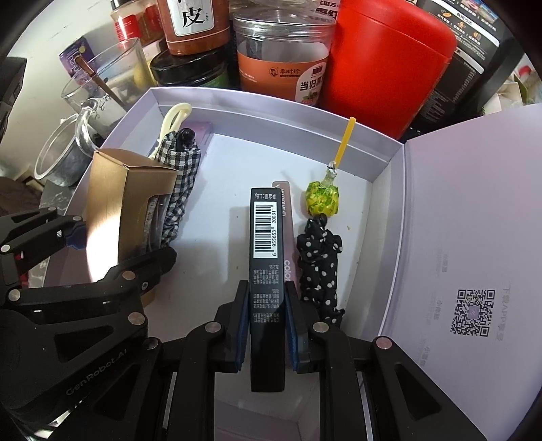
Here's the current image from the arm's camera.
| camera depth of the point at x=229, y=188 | 16 cm |
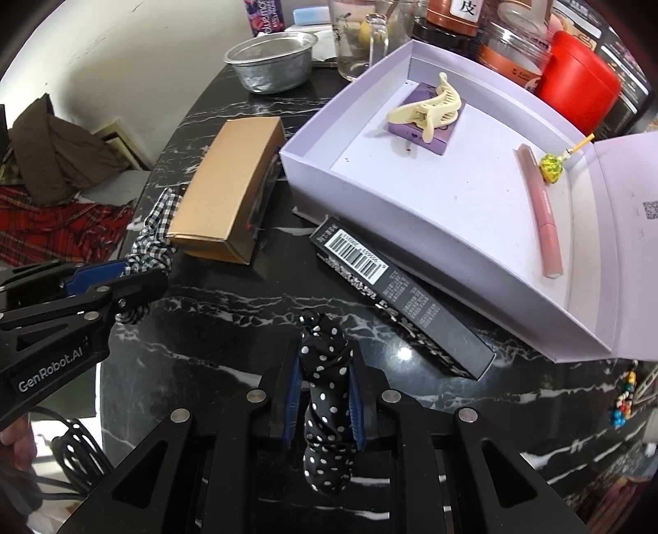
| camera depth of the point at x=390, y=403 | 7 cm |
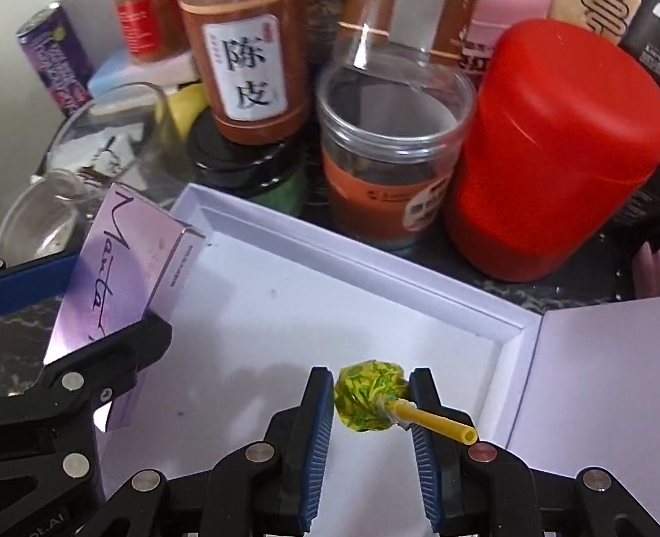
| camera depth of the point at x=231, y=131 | 20 cm |
